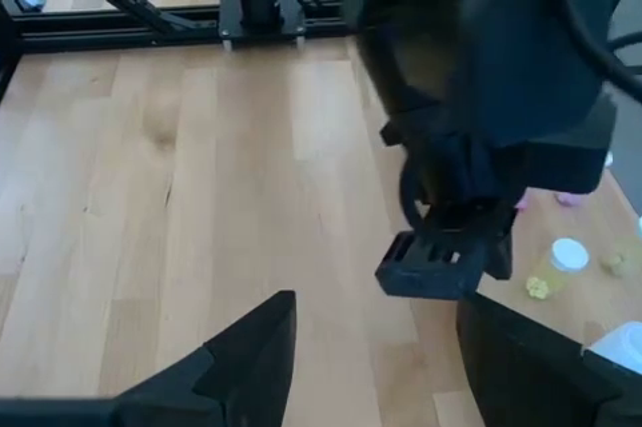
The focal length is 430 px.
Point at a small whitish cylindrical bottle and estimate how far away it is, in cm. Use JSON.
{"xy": [565, 262], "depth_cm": 32.2}
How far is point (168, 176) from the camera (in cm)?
50.0
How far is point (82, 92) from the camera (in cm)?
58.2
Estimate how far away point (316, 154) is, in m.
0.53
